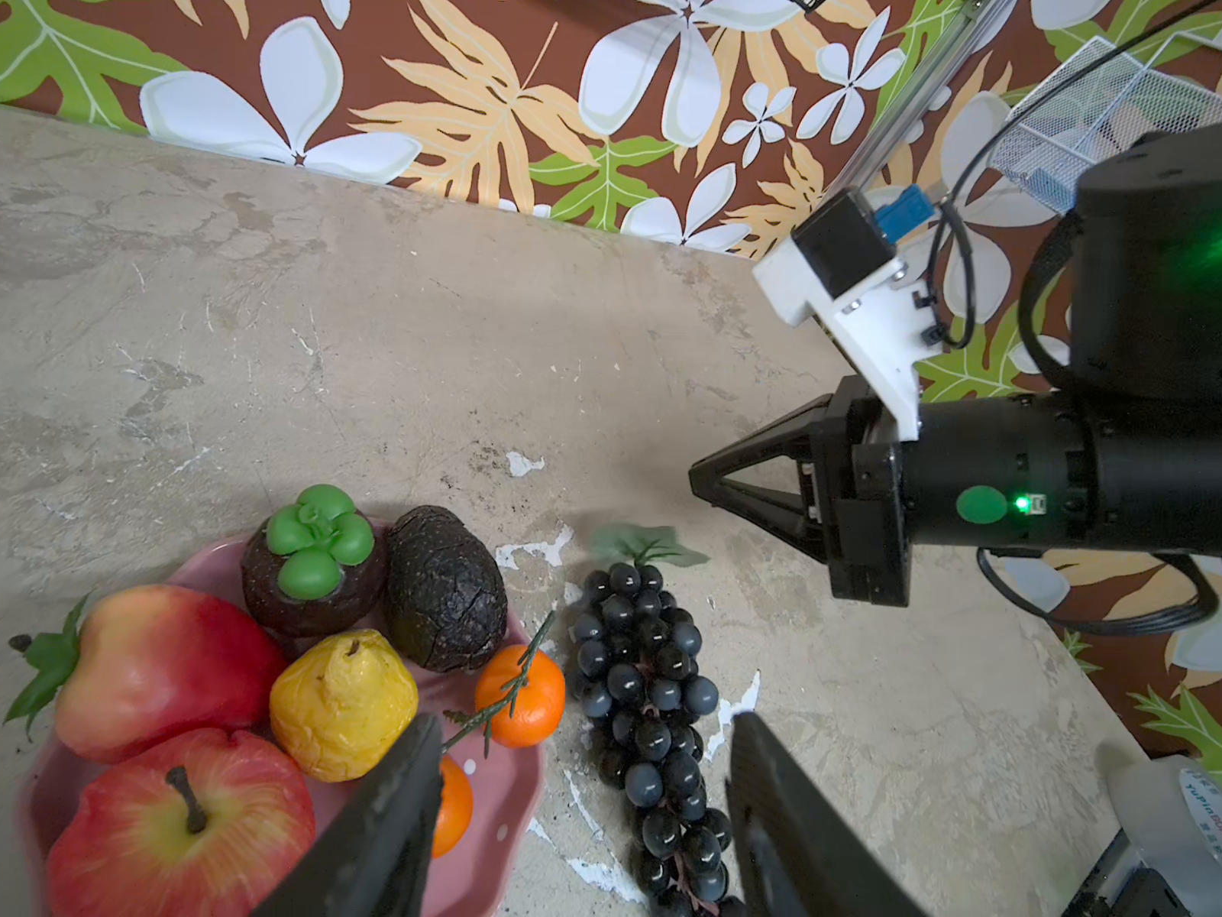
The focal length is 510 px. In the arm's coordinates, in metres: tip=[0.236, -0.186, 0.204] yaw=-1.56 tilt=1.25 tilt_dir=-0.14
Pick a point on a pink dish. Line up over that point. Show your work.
Pink dish: pixel (470, 873)
Going straight down, the gripper lands at: (406, 868)
Gap right in the picture ≈ 0.026 m
Gap up in the picture ≈ -0.001 m
Picture right, in the arm's axes = (cos(yaw), sin(yaw)) = (cos(-1.56), sin(-1.56)) = (0.011, -1.000)
Picture up, in the arm's axes = (-sin(yaw), cos(yaw)) = (1.000, 0.011)
Move = gap right × picture right + gap up × picture up = 0.026 × (0.011, -1.000) + (-0.001) × (1.000, 0.011) = (-0.001, -0.026) m
Target = tip + move = (0.236, -0.186) + (-0.001, -0.026) = (0.235, -0.212) m
Distance to move = √((-0.001)² + (-0.026)²) = 0.026 m
Already lined up (within 0.02 m)? 0.026 ≥ 0.02, so no
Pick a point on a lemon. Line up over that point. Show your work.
Lemon: pixel (342, 698)
Going straight down, the gripper lands at: (406, 868)
Gap right in the picture ≈ -0.046 m
Gap up in the picture ≈ 0.041 m
Picture right, in the arm's axes = (cos(yaw), sin(yaw)) = (cos(-1.56), sin(-1.56)) = (0.011, -1.000)
Picture up, in the arm's axes = (-sin(yaw), cos(yaw)) = (1.000, 0.011)
Move = gap right × picture right + gap up × picture up = -0.046 × (0.011, -1.000) + 0.041 × (1.000, 0.011) = (0.040, 0.046) m
Target = tip + move = (0.236, -0.186) + (0.040, 0.046) = (0.276, -0.140) m
Distance to move = √(0.040² + 0.046²) = 0.061 m
Already lined up (within 0.02 m)? 0.061 ≥ 0.02, so no
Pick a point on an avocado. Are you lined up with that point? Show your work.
Avocado: pixel (444, 581)
Going straight down, the gripper lands at: (406, 868)
Gap right in the picture ≈ -0.016 m (measured in the arm's xy plane; from this camera angle, the point appears right of the landing spot)
Gap up in the picture ≈ 0.093 m
Picture right, in the arm's axes = (cos(yaw), sin(yaw)) = (cos(-1.56), sin(-1.56)) = (0.011, -1.000)
Picture up, in the arm's axes = (-sin(yaw), cos(yaw)) = (1.000, 0.011)
Move = gap right × picture right + gap up × picture up = -0.016 × (0.011, -1.000) + 0.093 × (1.000, 0.011) = (0.093, 0.017) m
Target = tip + move = (0.236, -0.186) + (0.093, 0.017) = (0.329, -0.169) m
Distance to move = √(0.093² + 0.017²) = 0.095 m
Lined up (within 0.02 m)? 0.095 ≥ 0.02, so no
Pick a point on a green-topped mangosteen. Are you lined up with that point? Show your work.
Green-topped mangosteen: pixel (311, 558)
Going straight down, the gripper lands at: (406, 868)
Gap right in the picture ≈ -0.072 m
Gap up in the picture ≈ 0.089 m
Picture right, in the arm's axes = (cos(yaw), sin(yaw)) = (cos(-1.56), sin(-1.56)) = (0.011, -1.000)
Picture up, in the arm's axes = (-sin(yaw), cos(yaw)) = (1.000, 0.011)
Move = gap right × picture right + gap up × picture up = -0.072 × (0.011, -1.000) + 0.089 × (1.000, 0.011) = (0.088, 0.073) m
Target = tip + move = (0.236, -0.186) + (0.088, 0.073) = (0.324, -0.113) m
Distance to move = √(0.088² + 0.073²) = 0.114 m
Lined up (within 0.02 m)? 0.114 ≥ 0.02, so no
